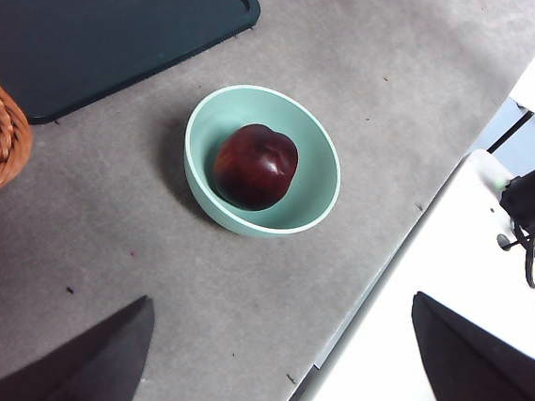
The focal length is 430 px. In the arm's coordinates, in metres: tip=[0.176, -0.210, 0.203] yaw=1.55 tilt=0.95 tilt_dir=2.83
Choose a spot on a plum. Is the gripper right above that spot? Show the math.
Plum: pixel (255, 165)
Going straight down, the gripper lands at: (175, 388)
Gap right in the image ≈ 0.026 m
Gap up in the image ≈ 0.139 m
Image right, in the arm's axes = (cos(yaw), sin(yaw)) = (cos(1.55), sin(1.55)) = (0.021, 1.000)
Image up, in the arm's axes = (-sin(yaw), cos(yaw)) = (-1.000, 0.021)
Move = gap right × image right + gap up × image up = 0.026 × (0.021, 1.000) + 0.139 × (-1.000, 0.021) = (-0.138, 0.029) m
New position = tip + move = (0.176, -0.210) + (-0.138, 0.029) = (0.038, -0.181) m
Length of the move = √((-0.138)² + 0.029²) = 0.141 m
Lined up (within 0.02 m)? 0.141 ≥ 0.02, so no
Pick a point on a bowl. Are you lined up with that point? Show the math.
Bowl: pixel (207, 136)
Going straight down, the gripper lands at: (175, 388)
Gap right in the image ≈ -0.004 m
Gap up in the image ≈ 0.178 m
Image right, in the arm's axes = (cos(yaw), sin(yaw)) = (cos(1.55), sin(1.55)) = (0.021, 1.000)
Image up, in the arm's axes = (-sin(yaw), cos(yaw)) = (-1.000, 0.021)
Move = gap right × image right + gap up × image up = -0.004 × (0.021, 1.000) + 0.178 × (-1.000, 0.021) = (-0.178, 0.000) m
New position = tip + move = (0.176, -0.210) + (-0.178, 0.000) = (-0.002, -0.210) m
Length of the move = √((-0.178)² + 0.000²) = 0.178 m
Lined up (within 0.02 m)? 0.178 ≥ 0.02, so no
